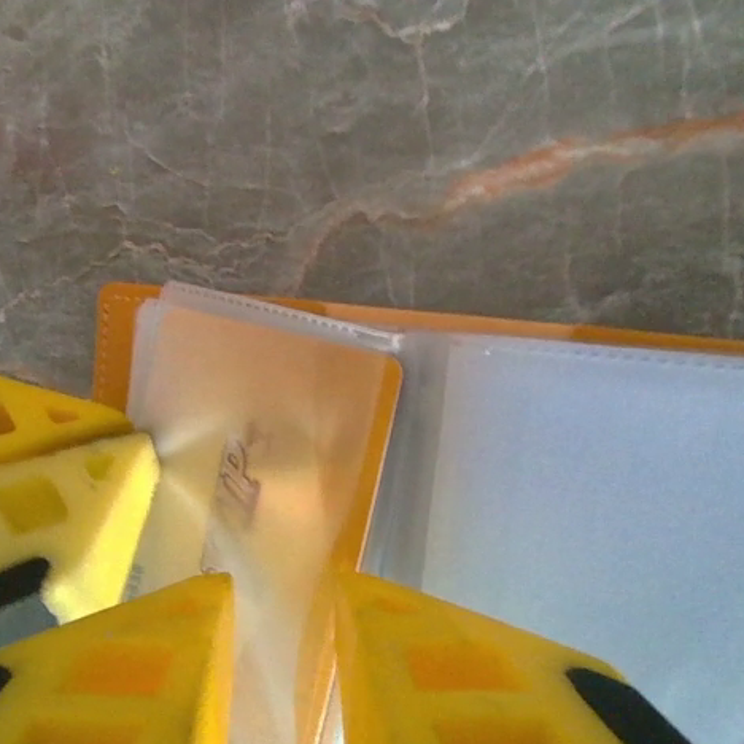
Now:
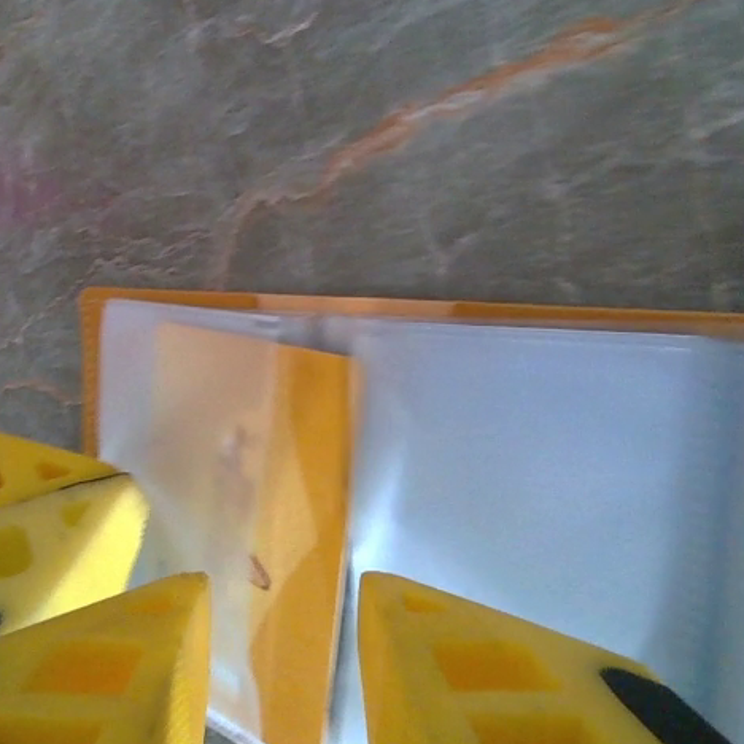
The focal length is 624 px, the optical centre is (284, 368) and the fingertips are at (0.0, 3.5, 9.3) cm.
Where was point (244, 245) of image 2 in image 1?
[328, 258]
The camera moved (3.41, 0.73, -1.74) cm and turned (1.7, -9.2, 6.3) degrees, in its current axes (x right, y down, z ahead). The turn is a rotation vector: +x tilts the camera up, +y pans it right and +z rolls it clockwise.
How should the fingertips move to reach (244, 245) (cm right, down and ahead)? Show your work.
In image 1: (328, 258)
Lens distortion: small
Without the rotation = (328, 258) rotated by (-1.7, 9.2, -6.3) degrees = (418, 265)
Parallax in x = 418 - 244 = 174 px
Pixels from centre = 418 - 284 = 134 px
Depth = (focal length · move right - pixels from centre · move ahead) / parallax = (624 · 3.41 - 134 · (-1.74)) / 174 = (2127.84 - (-233.16)) / 174 = 2361 / 174 = 13.6 cm
Right of the camera = (x - centre x) · depth / focal length = (244 - 284) · 13.6 / 624 = -0.9 cm
Down from the camera = (y - centre y) · depth / focal length = (245 - 368) · 13.6 / 624 = -2.7 cm
Offset = (right, down, depth) - fingertips = (-0.9, -2.7, 13.6) - (0.0, 3.5, 9.3) = (-0.9, -6.2, 4.3) cm
Would closing now pinch that exact spot? no
